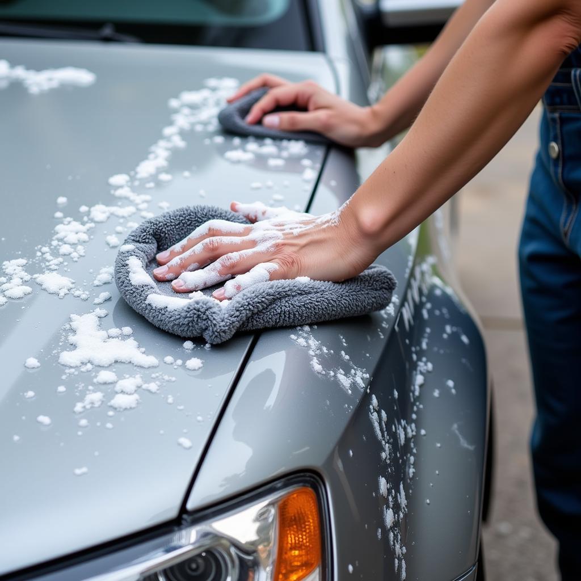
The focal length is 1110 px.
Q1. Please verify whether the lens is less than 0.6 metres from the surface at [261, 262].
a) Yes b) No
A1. b

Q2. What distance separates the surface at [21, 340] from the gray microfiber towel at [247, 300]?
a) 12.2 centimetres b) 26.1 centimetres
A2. b

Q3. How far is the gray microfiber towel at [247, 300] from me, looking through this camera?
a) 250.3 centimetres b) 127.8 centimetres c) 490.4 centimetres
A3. b

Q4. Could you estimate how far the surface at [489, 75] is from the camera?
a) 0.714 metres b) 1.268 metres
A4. b

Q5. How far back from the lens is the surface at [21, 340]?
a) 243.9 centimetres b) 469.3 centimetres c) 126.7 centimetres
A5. c

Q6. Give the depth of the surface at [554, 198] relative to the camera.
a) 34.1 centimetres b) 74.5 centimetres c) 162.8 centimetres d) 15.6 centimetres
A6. c

